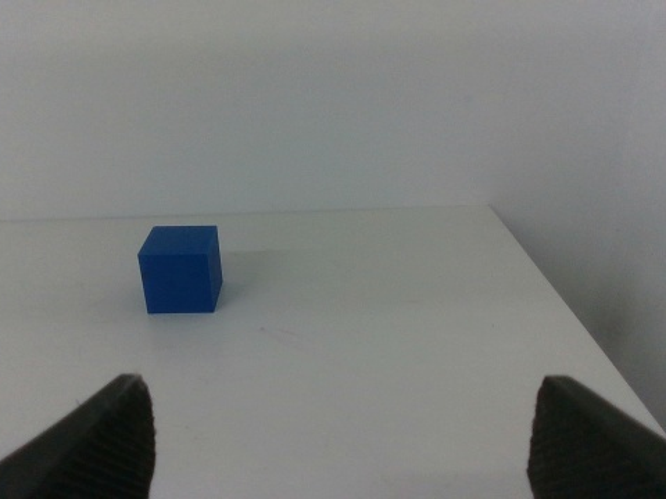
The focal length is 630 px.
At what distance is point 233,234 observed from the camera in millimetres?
608

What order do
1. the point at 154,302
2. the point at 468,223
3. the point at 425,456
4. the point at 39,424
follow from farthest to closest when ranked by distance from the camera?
1. the point at 468,223
2. the point at 154,302
3. the point at 39,424
4. the point at 425,456

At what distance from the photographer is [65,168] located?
62.6 cm

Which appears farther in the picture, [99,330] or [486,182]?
[486,182]

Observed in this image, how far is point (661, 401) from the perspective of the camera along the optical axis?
0.611 meters

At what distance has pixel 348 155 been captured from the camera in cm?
63.4

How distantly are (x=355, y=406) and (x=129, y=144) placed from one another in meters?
0.384

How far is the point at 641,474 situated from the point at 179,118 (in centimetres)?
57.8

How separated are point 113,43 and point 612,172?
1.666 feet

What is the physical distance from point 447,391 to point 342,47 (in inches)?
13.66

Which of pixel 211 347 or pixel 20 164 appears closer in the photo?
pixel 211 347

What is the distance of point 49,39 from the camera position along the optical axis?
0.569 m

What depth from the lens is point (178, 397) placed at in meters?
0.380

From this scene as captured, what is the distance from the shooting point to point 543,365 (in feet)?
1.330

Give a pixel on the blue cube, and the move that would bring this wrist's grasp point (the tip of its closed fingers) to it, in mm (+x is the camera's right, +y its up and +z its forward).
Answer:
(181, 270), offset (-113, 17, 335)

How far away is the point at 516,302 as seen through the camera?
477mm

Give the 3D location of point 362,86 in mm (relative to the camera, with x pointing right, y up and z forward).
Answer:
(28, 156, 604)

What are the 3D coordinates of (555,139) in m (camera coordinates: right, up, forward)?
(0.221, 0.110, 0.639)
